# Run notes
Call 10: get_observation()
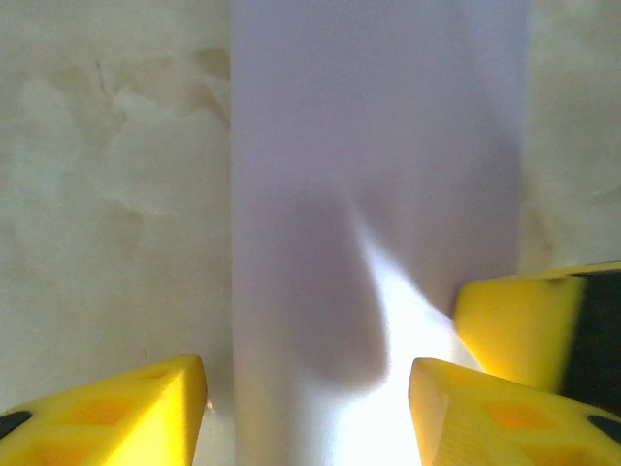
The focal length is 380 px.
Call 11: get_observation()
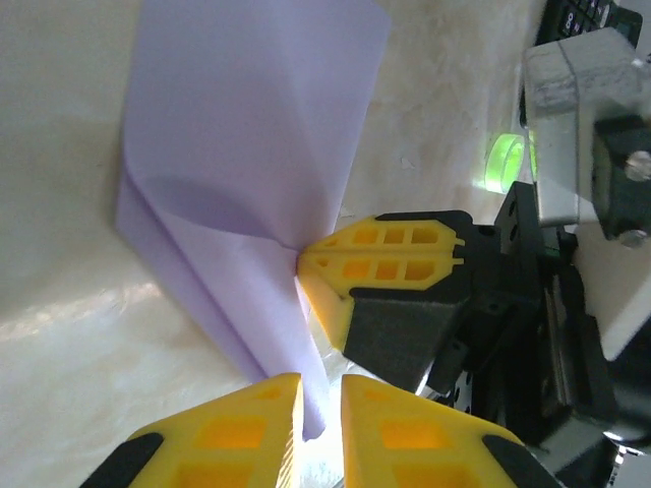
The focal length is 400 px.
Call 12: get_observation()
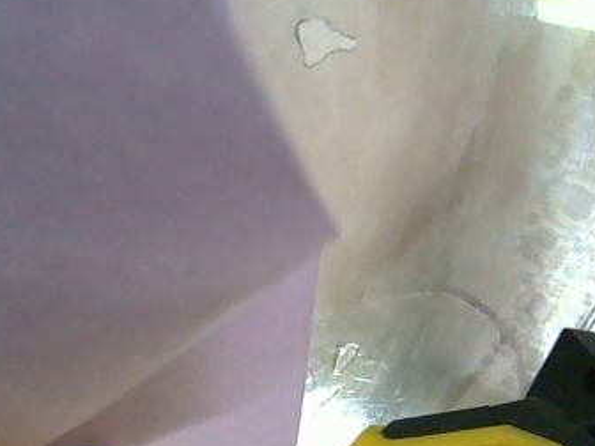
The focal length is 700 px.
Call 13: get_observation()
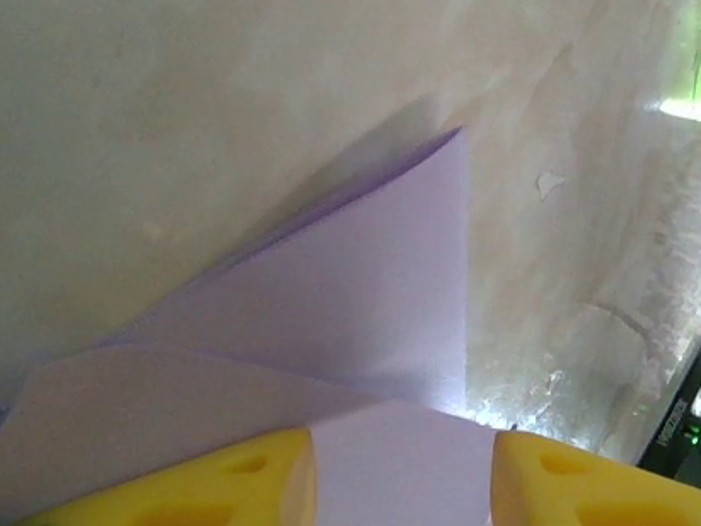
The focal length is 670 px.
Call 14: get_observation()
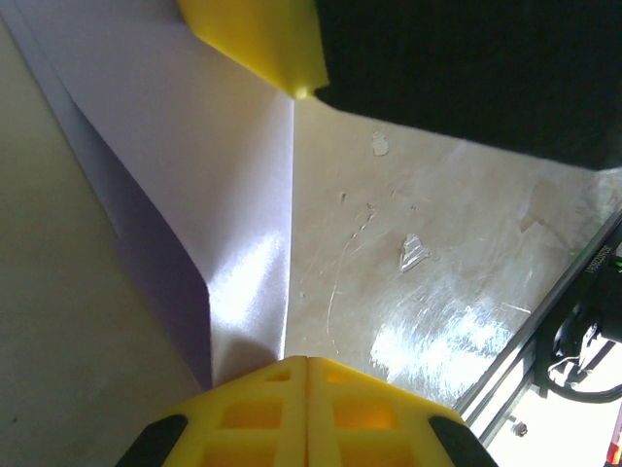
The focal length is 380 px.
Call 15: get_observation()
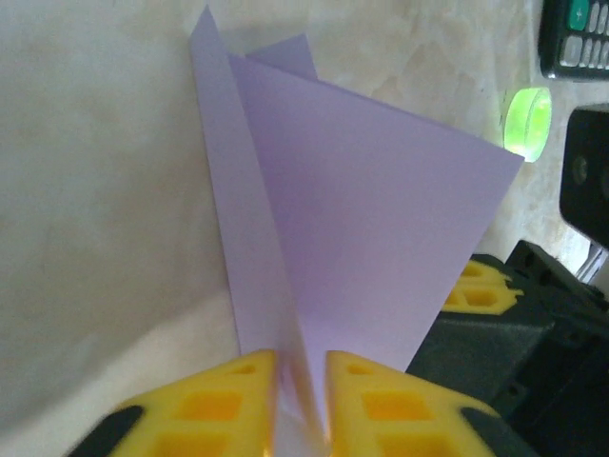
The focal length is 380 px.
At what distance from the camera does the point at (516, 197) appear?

10.6 inches

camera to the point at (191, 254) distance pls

4.2 inches

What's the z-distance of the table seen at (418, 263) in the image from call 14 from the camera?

5.4 inches

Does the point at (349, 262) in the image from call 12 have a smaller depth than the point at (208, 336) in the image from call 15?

no

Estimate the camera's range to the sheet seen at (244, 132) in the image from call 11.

5.2 inches

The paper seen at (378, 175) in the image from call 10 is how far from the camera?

4.3 inches

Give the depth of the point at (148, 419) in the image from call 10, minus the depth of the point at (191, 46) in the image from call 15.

-1.2 inches

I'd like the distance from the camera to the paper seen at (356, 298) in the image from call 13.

4.1 inches

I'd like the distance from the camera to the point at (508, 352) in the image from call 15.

4.3 inches

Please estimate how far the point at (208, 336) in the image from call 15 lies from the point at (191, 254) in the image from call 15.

1.1 inches

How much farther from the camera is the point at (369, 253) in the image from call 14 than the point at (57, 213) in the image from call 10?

0.8 inches

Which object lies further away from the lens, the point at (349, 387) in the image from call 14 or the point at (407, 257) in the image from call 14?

the point at (407, 257) in the image from call 14

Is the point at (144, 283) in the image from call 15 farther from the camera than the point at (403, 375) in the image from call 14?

no

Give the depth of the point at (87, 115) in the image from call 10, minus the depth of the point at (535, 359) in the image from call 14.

-6.6 inches

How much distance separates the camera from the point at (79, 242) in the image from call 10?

3.9 inches

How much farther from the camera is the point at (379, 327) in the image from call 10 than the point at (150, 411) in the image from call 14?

1.2 inches

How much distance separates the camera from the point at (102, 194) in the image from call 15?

3.5 inches

